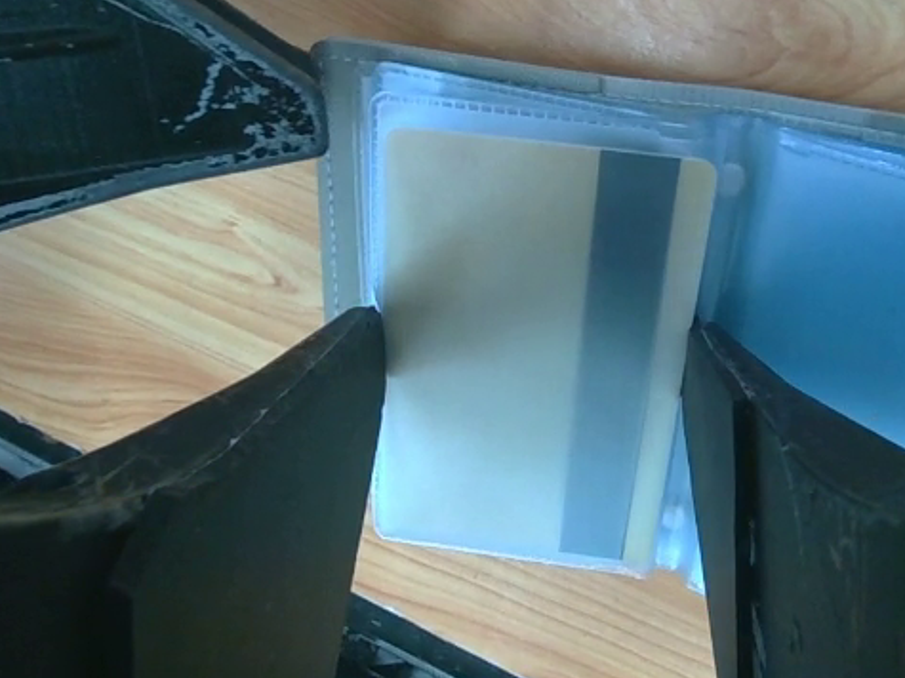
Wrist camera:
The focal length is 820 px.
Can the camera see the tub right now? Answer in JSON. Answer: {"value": false}
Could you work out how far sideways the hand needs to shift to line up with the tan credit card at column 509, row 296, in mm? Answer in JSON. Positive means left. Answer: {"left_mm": 4}
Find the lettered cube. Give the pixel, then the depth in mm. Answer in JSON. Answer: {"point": null, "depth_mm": null}
